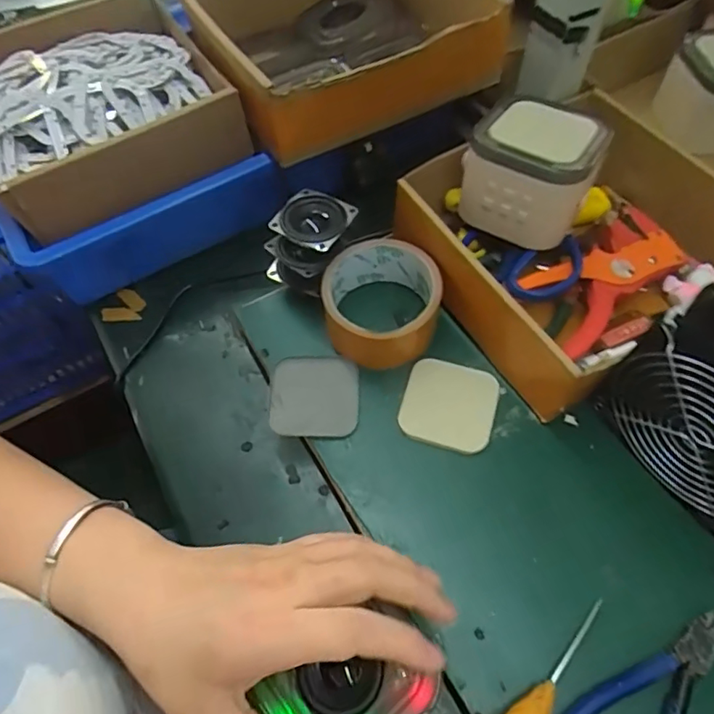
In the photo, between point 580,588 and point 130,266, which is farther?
point 130,266

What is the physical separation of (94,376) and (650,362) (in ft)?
3.197

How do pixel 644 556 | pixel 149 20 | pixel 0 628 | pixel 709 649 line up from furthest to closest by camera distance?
pixel 149 20, pixel 644 556, pixel 709 649, pixel 0 628

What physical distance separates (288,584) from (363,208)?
1.214 ft

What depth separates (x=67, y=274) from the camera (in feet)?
1.472

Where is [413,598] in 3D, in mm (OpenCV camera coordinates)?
(28, 120, 274)

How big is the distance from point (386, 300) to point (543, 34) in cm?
23.7

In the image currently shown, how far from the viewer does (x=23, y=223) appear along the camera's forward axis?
1.401ft

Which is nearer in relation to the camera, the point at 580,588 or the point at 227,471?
the point at 580,588

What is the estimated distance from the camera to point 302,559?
0.278 meters

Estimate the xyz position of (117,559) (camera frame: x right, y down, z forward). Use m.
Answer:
(-0.124, 0.105, 0.287)

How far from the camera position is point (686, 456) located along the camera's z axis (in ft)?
1.101

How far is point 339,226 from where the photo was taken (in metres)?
0.412

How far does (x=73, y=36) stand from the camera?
503mm

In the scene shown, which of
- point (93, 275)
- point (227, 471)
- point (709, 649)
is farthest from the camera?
point (93, 275)

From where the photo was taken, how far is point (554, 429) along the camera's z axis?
0.394 metres

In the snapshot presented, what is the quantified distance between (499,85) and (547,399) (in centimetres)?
29.3

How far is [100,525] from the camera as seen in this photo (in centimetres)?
29.9

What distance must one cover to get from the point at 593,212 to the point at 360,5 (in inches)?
11.93

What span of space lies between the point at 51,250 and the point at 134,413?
13.9 cm

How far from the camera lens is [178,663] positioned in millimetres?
254

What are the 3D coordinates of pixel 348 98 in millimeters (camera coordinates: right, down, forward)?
(-6, -195, 417)

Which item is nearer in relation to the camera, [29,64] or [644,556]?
[644,556]
